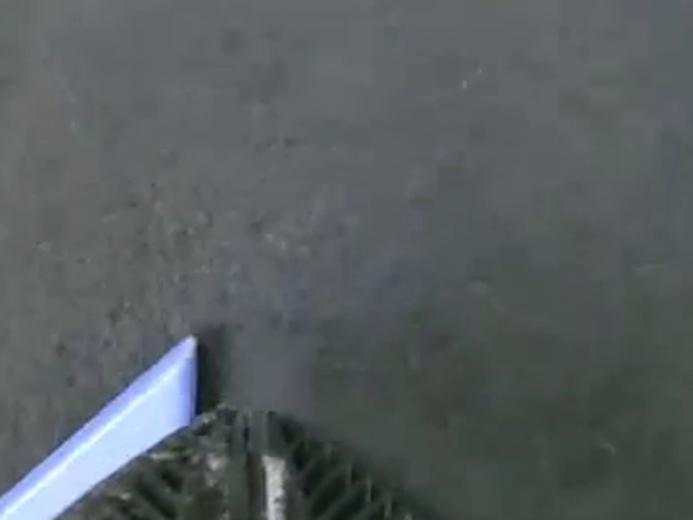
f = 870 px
| the point at (x=20, y=519) depth value (cm) | 13.8 |
| range to the blue triangle at (x=54, y=484) (cm) | 13.7 |
| camera depth of the point at (x=23, y=48) (cm) | 12.6 |
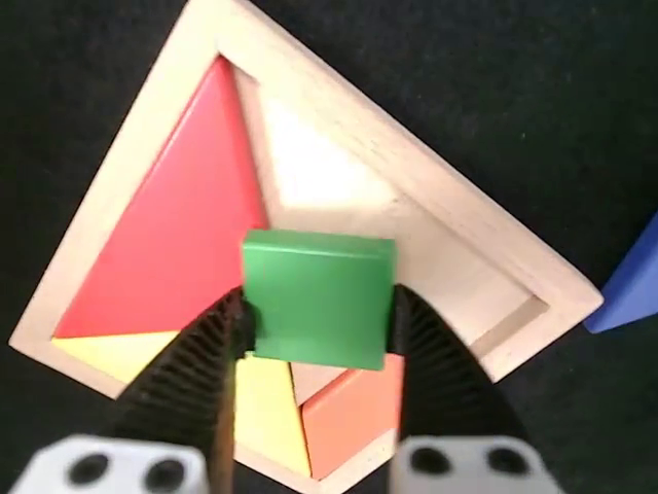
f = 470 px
| the green square at (x=320, y=300) depth value (cm) | 12.1 |
| range to the point at (x=629, y=60) (cm) | 10.6 |
| camera depth of the point at (x=326, y=344) (cm) | 12.8 |
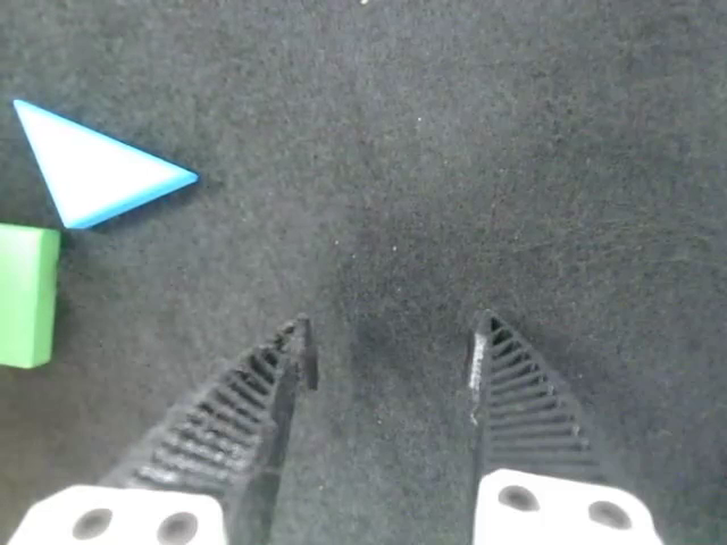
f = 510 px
| the blue triangle at (x=98, y=176) depth value (cm) | 12.9 |
| range to the green square at (x=25, y=295) (cm) | 13.5 |
| camera depth of the point at (x=381, y=326) (cm) | 13.5 |
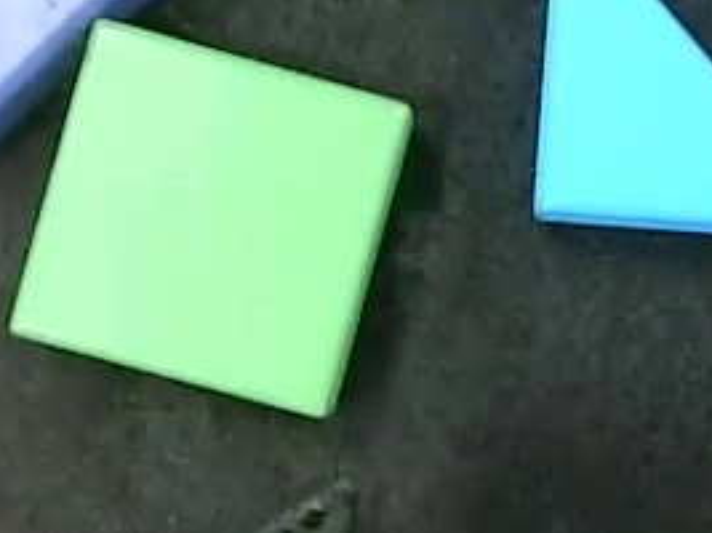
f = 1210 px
| the green square at (x=217, y=217) depth value (cm) | 14.0 |
| range to the point at (x=646, y=198) (cm) | 13.3 |
| camera depth of the point at (x=137, y=17) (cm) | 14.8 |
